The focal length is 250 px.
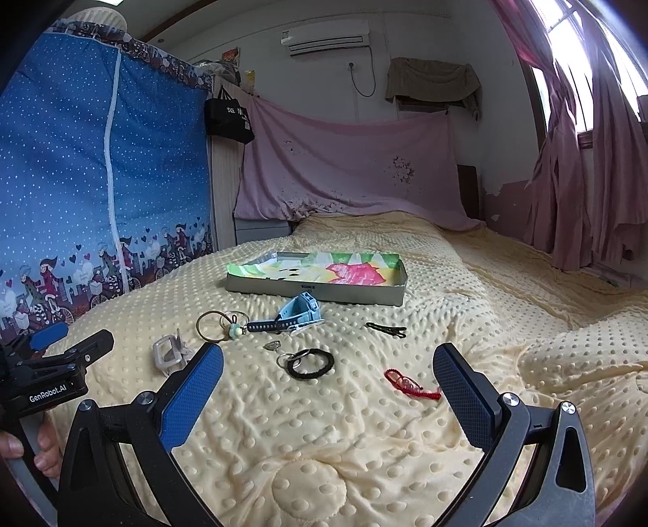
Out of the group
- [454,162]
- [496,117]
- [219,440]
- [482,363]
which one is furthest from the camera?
[454,162]

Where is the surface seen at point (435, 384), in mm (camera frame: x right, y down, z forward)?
(117, 119, 229)

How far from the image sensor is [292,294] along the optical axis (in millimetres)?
444

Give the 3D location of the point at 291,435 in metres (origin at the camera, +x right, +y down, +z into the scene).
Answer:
(-0.027, 0.130, 0.168)

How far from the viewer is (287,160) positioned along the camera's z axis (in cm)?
179.2

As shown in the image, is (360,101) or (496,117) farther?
(360,101)

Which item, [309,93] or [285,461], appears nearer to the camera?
[285,461]

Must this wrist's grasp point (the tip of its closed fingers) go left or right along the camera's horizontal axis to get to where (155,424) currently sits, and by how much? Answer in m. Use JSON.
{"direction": "left", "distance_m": 0.054}

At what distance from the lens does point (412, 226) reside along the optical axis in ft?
4.34

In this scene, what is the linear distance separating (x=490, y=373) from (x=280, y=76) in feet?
8.52

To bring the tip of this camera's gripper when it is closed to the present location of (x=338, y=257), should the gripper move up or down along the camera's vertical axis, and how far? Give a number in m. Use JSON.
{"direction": "up", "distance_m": 0.080}

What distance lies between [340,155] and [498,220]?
131.9cm

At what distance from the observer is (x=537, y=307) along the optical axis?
1.524ft

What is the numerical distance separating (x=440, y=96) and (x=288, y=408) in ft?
7.29

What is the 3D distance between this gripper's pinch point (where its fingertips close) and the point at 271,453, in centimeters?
10.8

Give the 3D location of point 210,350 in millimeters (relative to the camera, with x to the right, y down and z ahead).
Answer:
(-52, 35, 100)

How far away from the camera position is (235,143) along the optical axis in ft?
5.39

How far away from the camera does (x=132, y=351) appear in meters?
0.26

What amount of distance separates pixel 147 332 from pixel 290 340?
0.752ft

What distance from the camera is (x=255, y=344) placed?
31.8cm

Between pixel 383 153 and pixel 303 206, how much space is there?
797mm

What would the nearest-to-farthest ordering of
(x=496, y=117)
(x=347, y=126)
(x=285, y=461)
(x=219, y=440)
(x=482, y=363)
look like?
(x=285, y=461), (x=219, y=440), (x=482, y=363), (x=496, y=117), (x=347, y=126)

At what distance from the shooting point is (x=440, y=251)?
2.646ft

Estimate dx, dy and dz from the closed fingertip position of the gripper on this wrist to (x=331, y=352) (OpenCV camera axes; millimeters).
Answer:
(6, 55, 153)

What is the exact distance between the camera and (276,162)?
179.3cm

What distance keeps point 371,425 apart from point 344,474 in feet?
0.20

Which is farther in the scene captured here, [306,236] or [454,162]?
[454,162]
